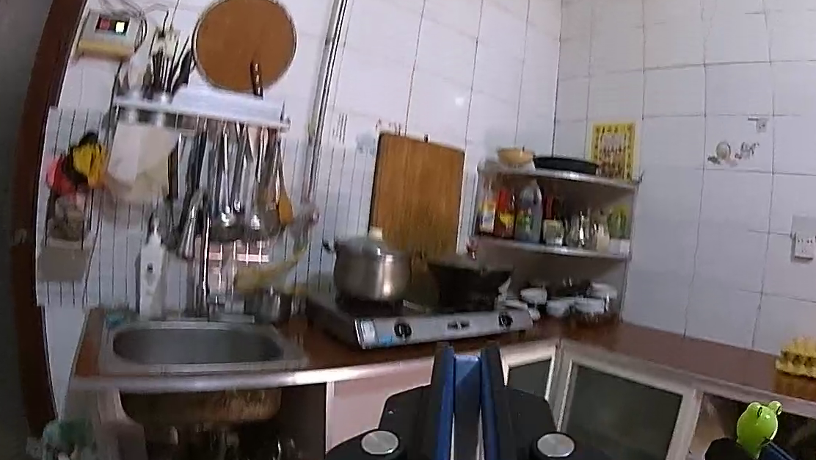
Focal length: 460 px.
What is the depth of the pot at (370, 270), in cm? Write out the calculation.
Real size ~ 23.8 cm
Edge pixels: (333, 278), (410, 256)
Size in the image = sqrt((410 - 333)**2 + (278 - 256)**2) = 80 px
Depth = focal length * real size / size in the image = 460 * 23.8 / 80 = 136.8 cm
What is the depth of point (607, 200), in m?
2.076
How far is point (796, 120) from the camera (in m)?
1.446
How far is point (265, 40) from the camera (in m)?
1.309
